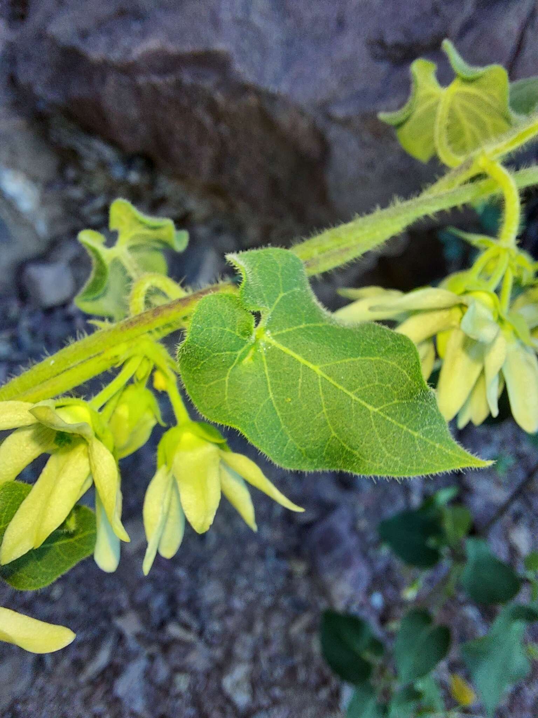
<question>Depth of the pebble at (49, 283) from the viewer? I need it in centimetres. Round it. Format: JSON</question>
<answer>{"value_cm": 20}</answer>
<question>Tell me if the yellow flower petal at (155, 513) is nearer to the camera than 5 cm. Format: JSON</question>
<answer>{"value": false}</answer>
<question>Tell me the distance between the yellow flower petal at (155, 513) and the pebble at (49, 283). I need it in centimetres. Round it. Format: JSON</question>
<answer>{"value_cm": 12}</answer>
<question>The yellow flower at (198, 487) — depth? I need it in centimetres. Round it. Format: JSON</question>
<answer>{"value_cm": 9}</answer>
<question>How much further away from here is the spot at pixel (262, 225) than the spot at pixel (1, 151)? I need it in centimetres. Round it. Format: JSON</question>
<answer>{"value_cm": 5}</answer>
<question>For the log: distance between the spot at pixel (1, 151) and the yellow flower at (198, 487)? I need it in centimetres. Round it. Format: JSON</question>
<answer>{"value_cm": 12}</answer>
